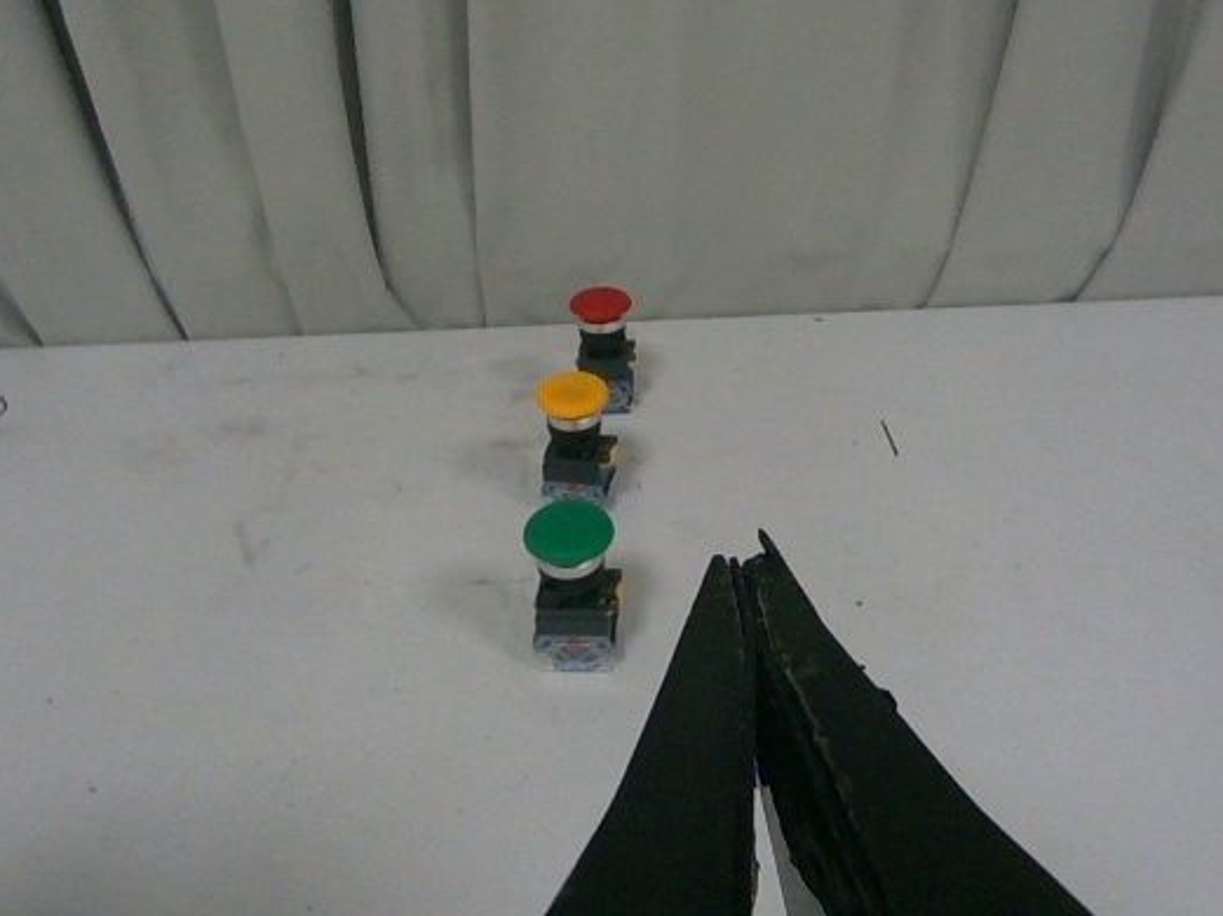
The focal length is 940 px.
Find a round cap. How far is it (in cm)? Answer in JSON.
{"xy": [604, 304], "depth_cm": 57.4}
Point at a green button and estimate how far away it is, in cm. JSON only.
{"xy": [566, 534], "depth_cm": 39.3}
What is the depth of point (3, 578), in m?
0.49
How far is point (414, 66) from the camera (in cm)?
58.0
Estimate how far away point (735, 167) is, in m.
0.62
